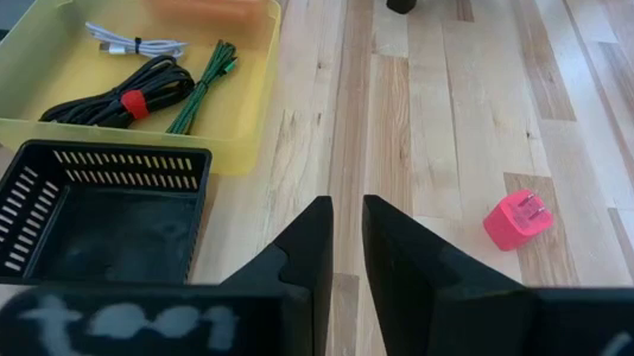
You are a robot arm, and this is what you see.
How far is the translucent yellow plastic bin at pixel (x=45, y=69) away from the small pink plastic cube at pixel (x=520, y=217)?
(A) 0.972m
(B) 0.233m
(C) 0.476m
(C)
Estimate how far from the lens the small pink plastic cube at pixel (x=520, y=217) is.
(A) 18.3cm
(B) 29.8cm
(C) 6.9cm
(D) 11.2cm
(B)
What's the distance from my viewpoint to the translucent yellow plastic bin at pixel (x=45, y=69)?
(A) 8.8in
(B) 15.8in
(B)
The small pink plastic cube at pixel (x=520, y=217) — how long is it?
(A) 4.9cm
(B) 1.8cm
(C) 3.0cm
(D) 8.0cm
(A)
